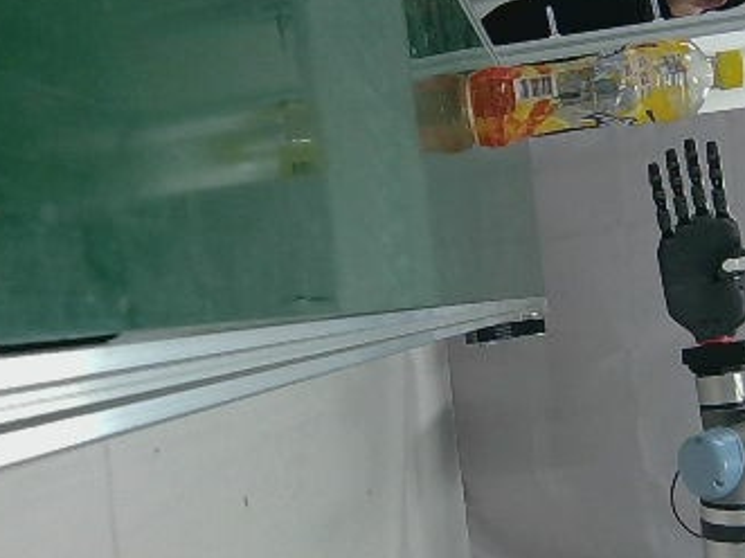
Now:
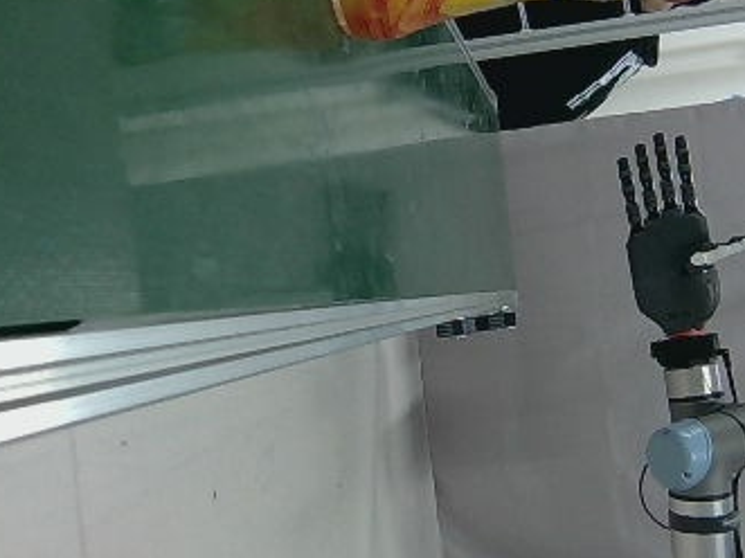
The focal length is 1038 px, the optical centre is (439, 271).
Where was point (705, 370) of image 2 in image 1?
[737, 377]
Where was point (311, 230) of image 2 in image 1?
[341, 240]
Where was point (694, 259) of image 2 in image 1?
[725, 266]
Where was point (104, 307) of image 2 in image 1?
[138, 320]
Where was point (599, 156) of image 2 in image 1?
[629, 161]
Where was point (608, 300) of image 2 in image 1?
[638, 306]
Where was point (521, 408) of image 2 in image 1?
[550, 415]
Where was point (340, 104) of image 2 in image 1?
[370, 114]
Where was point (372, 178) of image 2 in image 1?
[401, 187]
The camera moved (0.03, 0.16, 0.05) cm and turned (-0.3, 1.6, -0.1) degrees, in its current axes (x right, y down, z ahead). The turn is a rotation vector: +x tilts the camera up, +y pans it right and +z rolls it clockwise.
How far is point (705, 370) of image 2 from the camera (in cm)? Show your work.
Match in image 1: (737, 377)
Lens distortion: small
With the camera's turn undone = (737, 377) rotated by (0.3, -1.6, 0.1) degrees = (706, 371)
Disparity in x = 706 - 705 = 1 px, too small to triangulate
Depth by eye ≈ 132.8 cm
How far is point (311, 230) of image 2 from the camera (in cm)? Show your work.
Match in image 1: (341, 240)
Lens distortion: small
With the camera's turn undone = (341, 240) rotated by (0.3, -1.6, 0.1) degrees = (312, 234)
Disparity in y = 234 - 230 = 4 px, too small to triangulate
Depth by eye ≈ 40.7 cm
